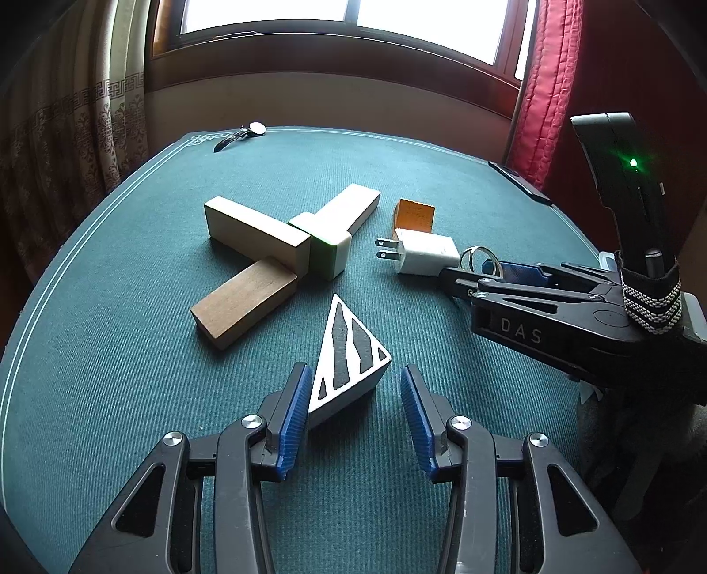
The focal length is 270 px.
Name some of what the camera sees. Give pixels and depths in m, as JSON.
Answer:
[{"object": "dark brown wooden block", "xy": [243, 303], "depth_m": 0.135}, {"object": "triangular block", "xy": [349, 358], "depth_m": 0.107}, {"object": "pale wooden block", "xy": [256, 234], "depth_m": 0.157}]

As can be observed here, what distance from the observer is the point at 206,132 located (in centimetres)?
41.6

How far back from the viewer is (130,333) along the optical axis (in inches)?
4.80

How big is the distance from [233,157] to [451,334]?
34.6 centimetres

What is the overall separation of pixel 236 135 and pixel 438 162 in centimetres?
33.3

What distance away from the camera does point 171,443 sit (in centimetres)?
6.0

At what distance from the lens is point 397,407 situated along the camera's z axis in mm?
124

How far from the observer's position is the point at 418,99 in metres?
0.548

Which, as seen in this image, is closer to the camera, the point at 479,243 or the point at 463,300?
the point at 463,300

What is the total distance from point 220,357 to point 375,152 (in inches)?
14.52

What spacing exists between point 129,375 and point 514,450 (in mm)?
176

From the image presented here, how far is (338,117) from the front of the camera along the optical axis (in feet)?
1.885

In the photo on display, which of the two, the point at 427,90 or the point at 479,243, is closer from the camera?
the point at 479,243

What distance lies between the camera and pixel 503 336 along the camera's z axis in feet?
0.337

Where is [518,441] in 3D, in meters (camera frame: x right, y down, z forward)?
(0.052, 0.045, 0.066)

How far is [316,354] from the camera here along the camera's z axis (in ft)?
0.452

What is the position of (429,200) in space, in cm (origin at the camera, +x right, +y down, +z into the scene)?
(8.4, -11.0, 28.0)
